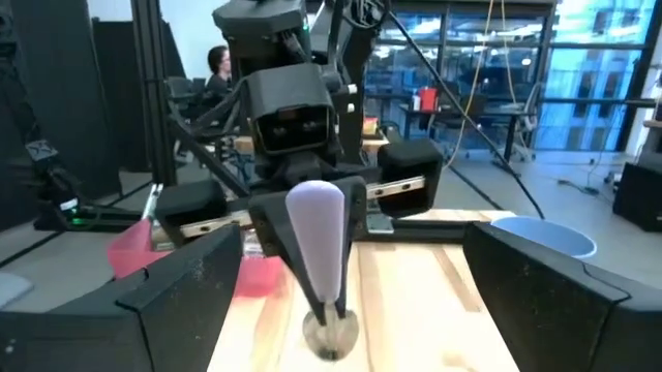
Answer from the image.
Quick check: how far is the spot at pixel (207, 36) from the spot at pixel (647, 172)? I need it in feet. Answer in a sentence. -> The spot at pixel (647, 172) lies at a distance from the spot at pixel (207, 36) of about 14.5 ft.
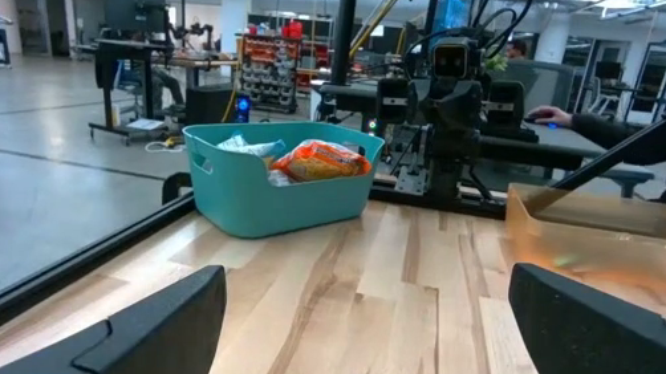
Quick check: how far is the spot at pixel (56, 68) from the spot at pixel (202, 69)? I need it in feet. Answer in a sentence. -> The spot at pixel (202, 69) lies at a distance from the spot at pixel (56, 68) of about 8.7 ft.
